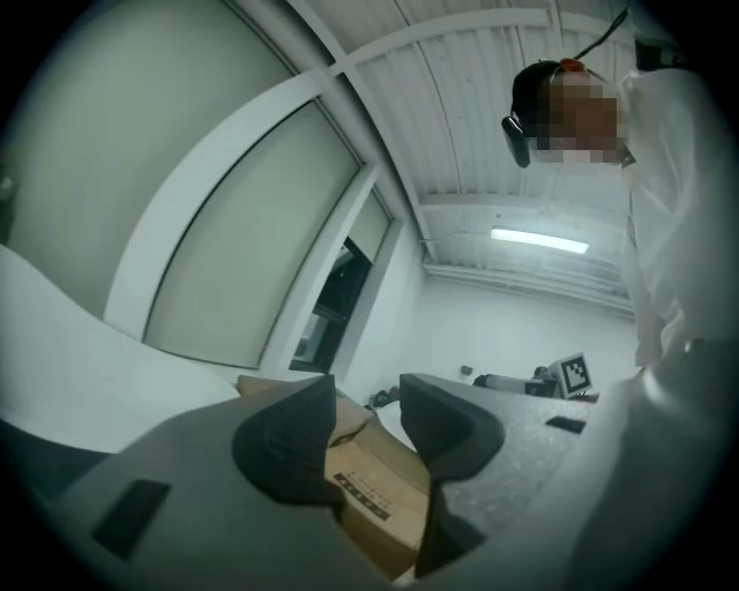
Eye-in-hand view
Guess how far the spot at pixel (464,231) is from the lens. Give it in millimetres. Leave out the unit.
2330
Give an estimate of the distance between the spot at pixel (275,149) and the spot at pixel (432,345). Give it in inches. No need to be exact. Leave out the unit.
130
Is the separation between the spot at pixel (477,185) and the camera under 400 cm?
Yes
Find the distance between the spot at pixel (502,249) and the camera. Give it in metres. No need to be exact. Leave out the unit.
2.28
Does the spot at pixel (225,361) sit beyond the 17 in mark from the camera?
Yes
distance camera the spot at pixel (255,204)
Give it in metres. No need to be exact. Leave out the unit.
0.95
